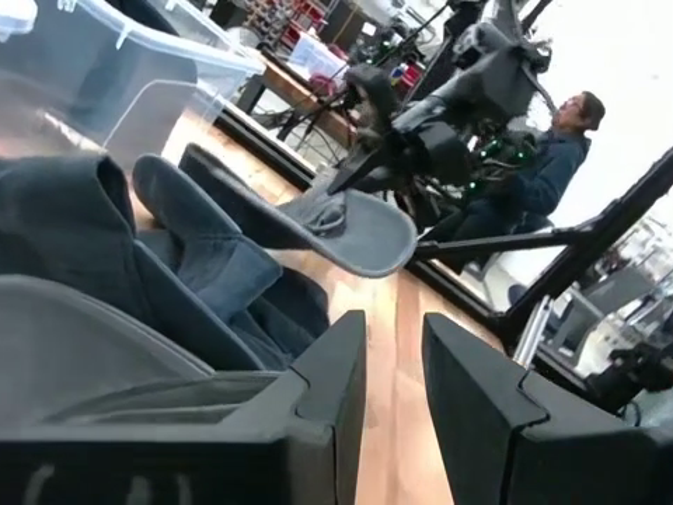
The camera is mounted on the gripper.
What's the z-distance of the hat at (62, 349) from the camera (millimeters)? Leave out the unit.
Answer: 213
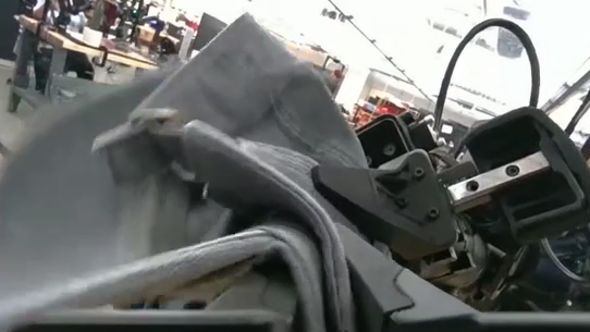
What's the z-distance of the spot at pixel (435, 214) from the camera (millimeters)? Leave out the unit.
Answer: 182
